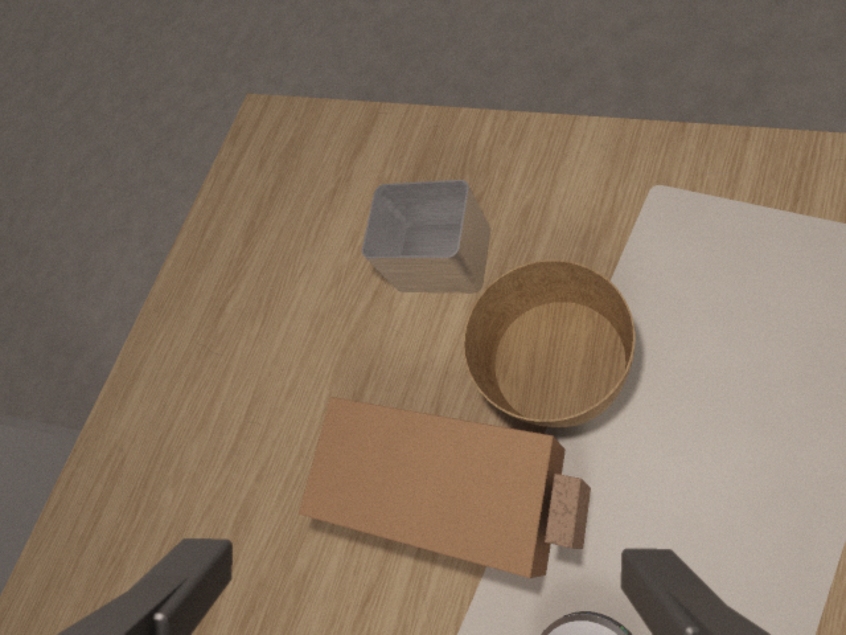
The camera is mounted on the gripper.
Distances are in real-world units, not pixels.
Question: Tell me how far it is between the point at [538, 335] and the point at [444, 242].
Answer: 5.8 in

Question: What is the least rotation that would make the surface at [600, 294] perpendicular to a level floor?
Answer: 7°

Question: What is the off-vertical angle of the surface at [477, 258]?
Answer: 0°

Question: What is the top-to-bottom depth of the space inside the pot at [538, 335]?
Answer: 2.8 in

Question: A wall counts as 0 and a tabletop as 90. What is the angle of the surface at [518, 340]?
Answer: 90°

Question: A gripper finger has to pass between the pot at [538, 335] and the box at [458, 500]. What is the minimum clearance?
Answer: 0.3 in

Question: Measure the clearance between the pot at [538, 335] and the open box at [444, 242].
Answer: 1.6 in

